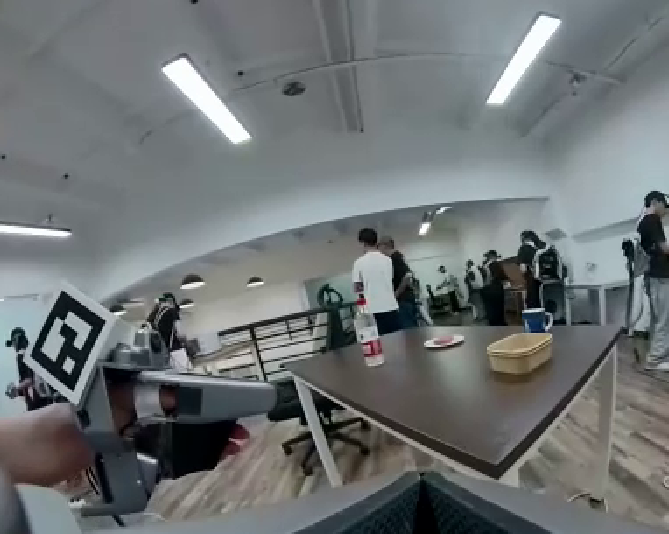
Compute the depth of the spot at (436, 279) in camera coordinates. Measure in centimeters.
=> 596 cm
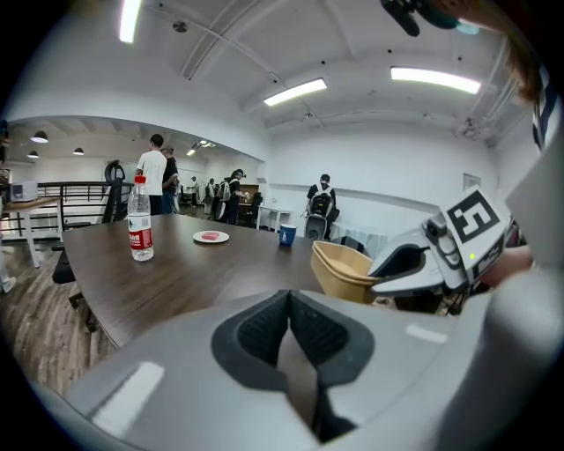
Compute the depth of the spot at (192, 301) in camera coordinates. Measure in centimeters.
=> 21 cm
